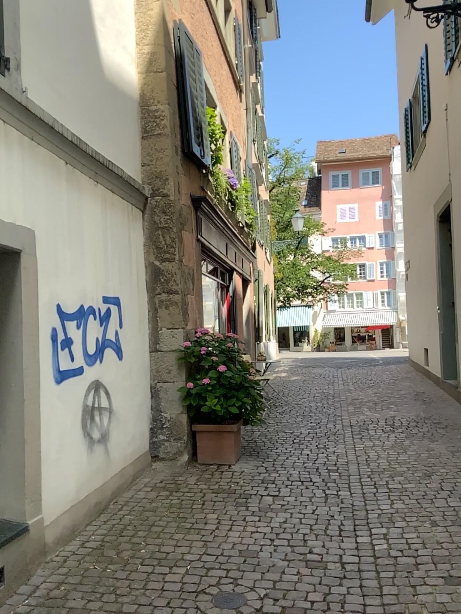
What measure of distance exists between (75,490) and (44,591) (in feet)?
2.94

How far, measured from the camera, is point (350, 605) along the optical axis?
9.99 feet

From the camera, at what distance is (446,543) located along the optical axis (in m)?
3.73

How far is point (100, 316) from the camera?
4.67 m

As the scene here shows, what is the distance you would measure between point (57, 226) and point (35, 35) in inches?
47.9

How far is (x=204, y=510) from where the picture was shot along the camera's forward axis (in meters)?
4.51

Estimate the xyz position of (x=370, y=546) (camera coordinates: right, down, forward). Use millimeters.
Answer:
(885, 1520, 3767)

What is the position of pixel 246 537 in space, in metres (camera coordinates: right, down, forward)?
(0.11, 1.54, 3.95)

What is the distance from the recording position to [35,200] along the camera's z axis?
3.71 metres

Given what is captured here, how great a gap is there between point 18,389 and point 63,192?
1440 mm

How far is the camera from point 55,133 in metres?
4.05

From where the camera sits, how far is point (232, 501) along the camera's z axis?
471 centimetres

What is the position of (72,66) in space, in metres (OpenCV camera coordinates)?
(-1.19, -1.81, 4.53)

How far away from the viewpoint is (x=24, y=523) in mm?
3425

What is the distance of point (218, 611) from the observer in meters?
2.99

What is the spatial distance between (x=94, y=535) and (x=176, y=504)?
31.9 inches
